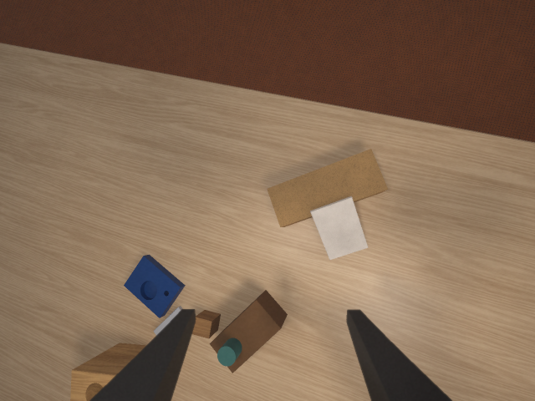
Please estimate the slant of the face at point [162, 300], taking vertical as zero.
89°
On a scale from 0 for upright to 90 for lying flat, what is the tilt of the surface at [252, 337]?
90°
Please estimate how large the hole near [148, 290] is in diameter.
1.0 inches
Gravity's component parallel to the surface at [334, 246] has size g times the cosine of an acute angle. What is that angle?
58°
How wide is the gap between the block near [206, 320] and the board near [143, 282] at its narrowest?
1.7 inches
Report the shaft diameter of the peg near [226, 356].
0.8 inches
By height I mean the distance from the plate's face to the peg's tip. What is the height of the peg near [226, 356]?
0.9 inches
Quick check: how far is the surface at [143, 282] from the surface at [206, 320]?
4.4 inches
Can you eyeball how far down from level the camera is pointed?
77°
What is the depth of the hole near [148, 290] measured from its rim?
0.3 inches
